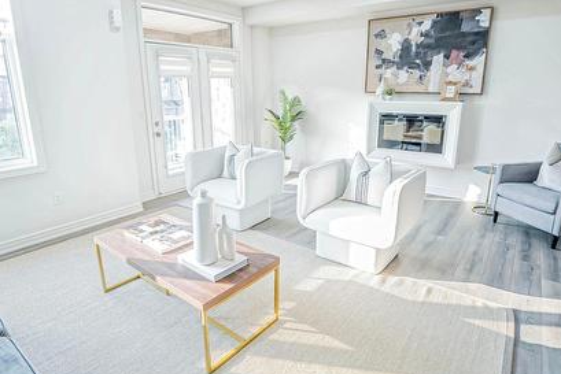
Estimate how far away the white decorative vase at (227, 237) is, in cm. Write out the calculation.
Edge pixels: (223, 214), (227, 260)
Real size ≈ 26.4 cm
Apparent size = √((227 − 223)² + (260 − 214)²) = 46 px
Focal length ≈ 330 px
Depth = focal length × real size ÷ apparent size = 330 × 26.4 ÷ 46 = 189.4 cm
